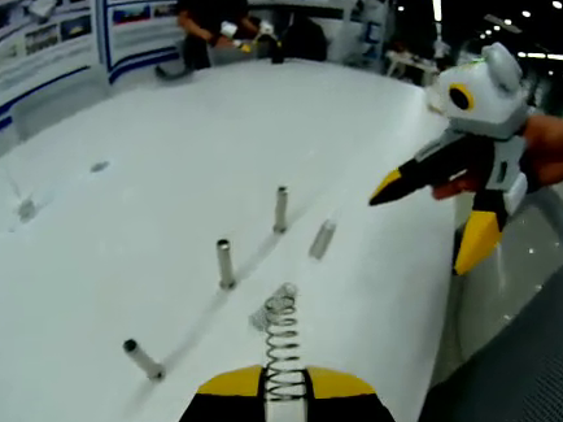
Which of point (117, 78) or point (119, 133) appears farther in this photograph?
point (117, 78)

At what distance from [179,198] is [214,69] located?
1149 mm

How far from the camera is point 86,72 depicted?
77.4cm

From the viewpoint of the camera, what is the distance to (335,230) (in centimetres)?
33.8

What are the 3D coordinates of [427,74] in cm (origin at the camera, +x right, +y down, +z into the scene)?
(287.0, -277.9, 444.5)

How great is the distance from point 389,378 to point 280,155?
1.300ft

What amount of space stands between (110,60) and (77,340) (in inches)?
91.79

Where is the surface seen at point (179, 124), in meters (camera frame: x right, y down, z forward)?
(-0.241, -0.213, 0.607)

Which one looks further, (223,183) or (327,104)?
(327,104)

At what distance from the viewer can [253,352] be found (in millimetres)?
212

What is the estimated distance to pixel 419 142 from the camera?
628 millimetres

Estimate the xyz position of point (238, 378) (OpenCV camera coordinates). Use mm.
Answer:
(-16, 62, 88)

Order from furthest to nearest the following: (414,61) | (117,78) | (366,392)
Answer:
1. (414,61)
2. (117,78)
3. (366,392)

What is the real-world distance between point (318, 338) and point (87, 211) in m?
0.367

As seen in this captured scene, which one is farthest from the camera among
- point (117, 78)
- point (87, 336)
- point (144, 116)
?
point (117, 78)

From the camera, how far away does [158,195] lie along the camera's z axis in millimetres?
377

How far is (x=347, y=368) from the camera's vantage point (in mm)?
203

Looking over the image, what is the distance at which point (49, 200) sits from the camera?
0.361m

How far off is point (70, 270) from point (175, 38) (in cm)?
262.9

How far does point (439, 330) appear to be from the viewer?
23.1 centimetres

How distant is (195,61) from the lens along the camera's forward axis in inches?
54.06

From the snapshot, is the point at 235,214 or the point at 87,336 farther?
the point at 235,214

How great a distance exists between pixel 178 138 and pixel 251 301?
0.419 metres
